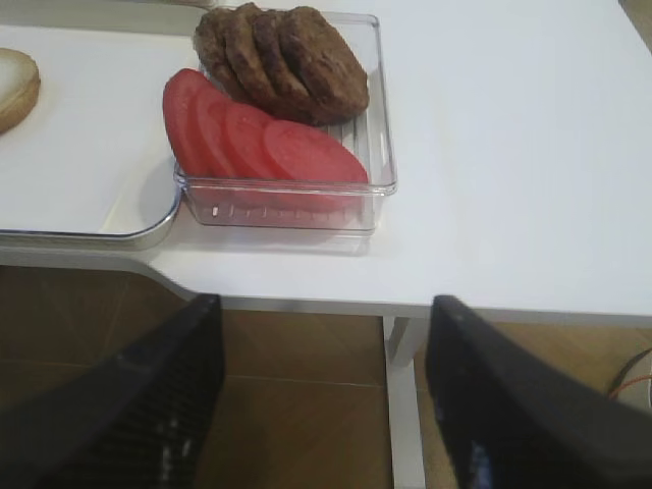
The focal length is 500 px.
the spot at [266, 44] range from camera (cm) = 34.5
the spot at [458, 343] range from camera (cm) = 10.1
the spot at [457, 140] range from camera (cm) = 40.1
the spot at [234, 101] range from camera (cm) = 35.0
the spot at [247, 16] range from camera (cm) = 35.7
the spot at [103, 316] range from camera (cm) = 107.8
